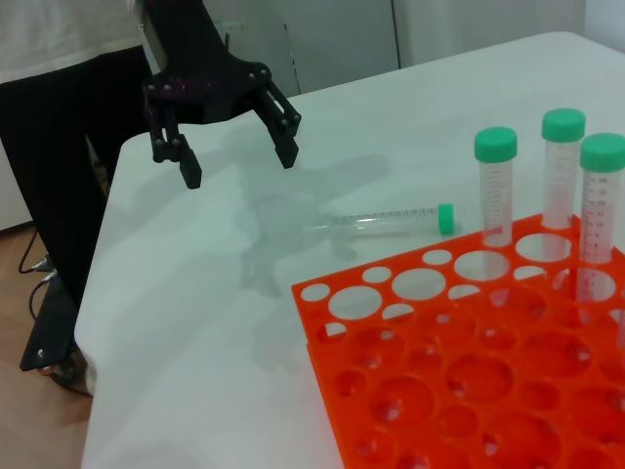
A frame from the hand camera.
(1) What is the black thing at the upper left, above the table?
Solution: A robotic gripper
(2) What distance is the rack at (338, 361) from the camera at?
Solution: 29.4 centimetres
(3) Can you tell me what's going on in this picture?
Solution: A black robotic gripper hovers over a white table where a capped clear tube lies beside a red rack holding more tubes.
(4) Depth estimate for the surface at (544, 99), please.
Solution: 65.1 centimetres
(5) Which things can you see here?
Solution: I can see a black gripper, a red rack, clear tubes with green caps, a white table and some cables.
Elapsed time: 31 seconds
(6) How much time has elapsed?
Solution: 31 seconds have elapsed.
